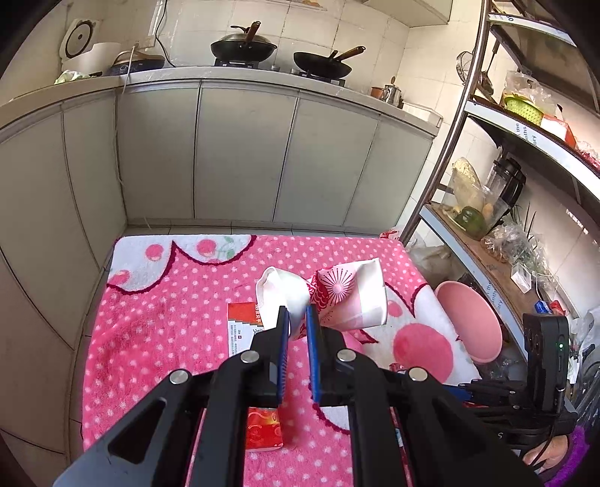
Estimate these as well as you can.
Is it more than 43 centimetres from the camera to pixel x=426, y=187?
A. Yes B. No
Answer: A
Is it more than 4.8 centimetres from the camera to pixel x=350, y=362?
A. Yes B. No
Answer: A
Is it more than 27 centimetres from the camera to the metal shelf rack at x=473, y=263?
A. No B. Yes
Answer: B
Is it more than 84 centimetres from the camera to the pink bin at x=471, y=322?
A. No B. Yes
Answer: A
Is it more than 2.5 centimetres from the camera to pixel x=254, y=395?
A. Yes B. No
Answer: A
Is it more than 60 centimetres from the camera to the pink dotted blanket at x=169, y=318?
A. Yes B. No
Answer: B
